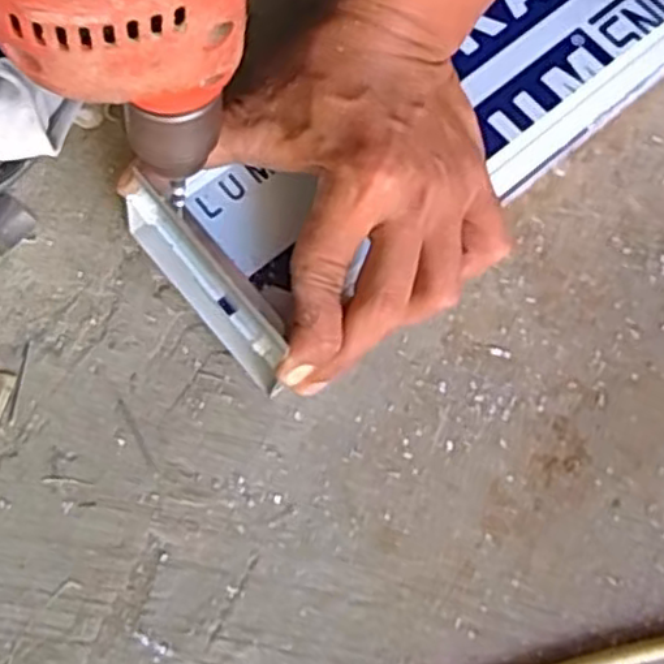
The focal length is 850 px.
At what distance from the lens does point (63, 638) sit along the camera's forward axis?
34.4 cm

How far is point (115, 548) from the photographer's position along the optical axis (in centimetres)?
35.6

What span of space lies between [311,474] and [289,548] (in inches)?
1.25

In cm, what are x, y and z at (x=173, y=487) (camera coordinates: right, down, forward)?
(-6.8, 6.4, 36.6)

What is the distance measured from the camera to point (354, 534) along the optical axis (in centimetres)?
37.7

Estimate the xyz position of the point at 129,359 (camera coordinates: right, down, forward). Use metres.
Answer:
(-0.092, 0.012, 0.378)

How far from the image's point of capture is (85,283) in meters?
0.383

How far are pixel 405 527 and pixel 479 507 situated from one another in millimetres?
34

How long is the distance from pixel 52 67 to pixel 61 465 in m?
0.201

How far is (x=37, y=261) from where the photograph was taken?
380 millimetres

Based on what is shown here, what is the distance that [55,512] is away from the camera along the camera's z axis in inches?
14.01

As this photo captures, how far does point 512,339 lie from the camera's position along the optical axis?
0.413 m

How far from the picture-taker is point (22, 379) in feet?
1.202

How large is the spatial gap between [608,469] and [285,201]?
18.4 cm

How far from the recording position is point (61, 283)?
1.249ft

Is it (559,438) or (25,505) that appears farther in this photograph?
(559,438)

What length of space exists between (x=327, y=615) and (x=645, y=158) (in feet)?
0.898

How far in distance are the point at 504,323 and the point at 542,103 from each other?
103mm

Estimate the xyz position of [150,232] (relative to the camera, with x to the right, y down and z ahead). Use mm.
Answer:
(-85, -47, 386)
